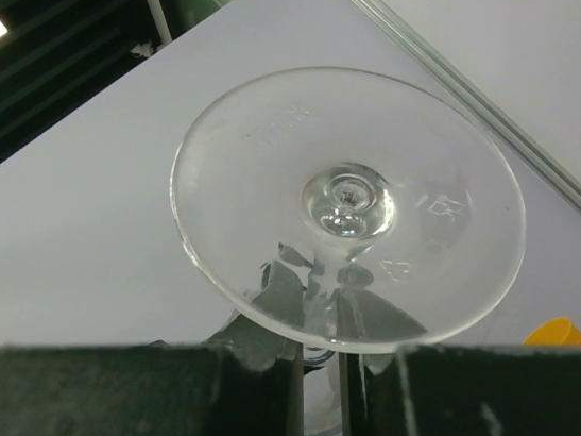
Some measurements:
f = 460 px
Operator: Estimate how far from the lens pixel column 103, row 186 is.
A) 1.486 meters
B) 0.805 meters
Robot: B)
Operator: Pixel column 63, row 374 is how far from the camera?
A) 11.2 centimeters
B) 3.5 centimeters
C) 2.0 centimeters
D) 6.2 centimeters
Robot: B)
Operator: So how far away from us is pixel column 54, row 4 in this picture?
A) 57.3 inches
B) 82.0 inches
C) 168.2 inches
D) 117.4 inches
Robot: B)
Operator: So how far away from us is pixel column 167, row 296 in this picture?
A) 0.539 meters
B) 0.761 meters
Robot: B)
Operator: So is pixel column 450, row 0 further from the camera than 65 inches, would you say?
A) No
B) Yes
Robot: A)
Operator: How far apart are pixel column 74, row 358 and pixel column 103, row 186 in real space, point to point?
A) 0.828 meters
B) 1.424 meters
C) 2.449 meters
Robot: A)
